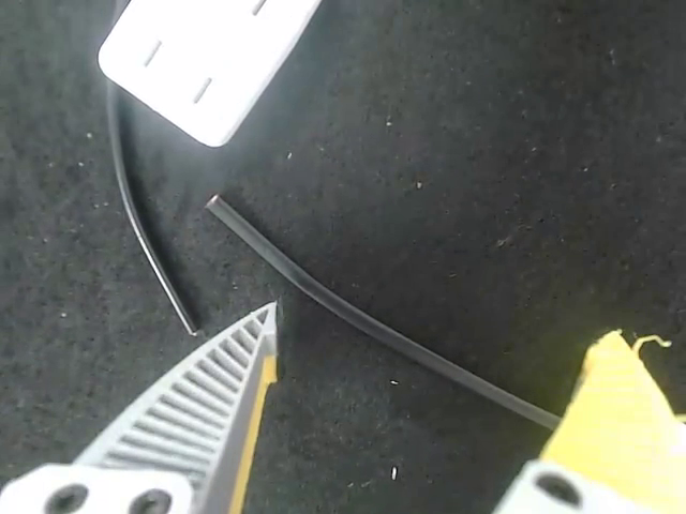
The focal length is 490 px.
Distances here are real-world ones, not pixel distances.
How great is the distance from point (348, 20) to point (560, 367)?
0.114m

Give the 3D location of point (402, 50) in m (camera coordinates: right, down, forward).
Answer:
(0.018, -0.051, 0.125)

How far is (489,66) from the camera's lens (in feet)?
0.420

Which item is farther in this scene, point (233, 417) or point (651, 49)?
point (651, 49)

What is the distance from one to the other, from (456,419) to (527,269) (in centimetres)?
4.9

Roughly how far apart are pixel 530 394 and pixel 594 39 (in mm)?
101

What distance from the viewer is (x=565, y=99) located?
5.17 inches

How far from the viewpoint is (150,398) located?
0.305ft

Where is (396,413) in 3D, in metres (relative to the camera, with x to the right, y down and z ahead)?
(0.019, 0.048, 0.144)

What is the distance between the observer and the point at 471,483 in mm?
150

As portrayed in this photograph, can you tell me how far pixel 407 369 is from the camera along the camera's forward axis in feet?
0.464

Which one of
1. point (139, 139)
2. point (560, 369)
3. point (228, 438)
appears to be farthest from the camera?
point (560, 369)

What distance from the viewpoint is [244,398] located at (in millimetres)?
97

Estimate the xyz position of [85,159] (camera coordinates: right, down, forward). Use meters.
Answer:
(-0.061, -0.023, 0.122)

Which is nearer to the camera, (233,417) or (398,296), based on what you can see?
(233,417)

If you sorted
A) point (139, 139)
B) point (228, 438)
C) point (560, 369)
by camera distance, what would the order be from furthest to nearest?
point (560, 369) > point (139, 139) > point (228, 438)

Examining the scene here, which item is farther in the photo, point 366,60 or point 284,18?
point 366,60

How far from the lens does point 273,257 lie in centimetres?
13.1

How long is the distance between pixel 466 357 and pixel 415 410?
2.2cm

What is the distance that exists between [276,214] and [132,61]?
4.9 cm

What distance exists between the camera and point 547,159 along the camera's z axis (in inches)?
5.27

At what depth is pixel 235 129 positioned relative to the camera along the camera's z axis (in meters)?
0.114

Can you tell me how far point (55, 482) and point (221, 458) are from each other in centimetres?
2.5
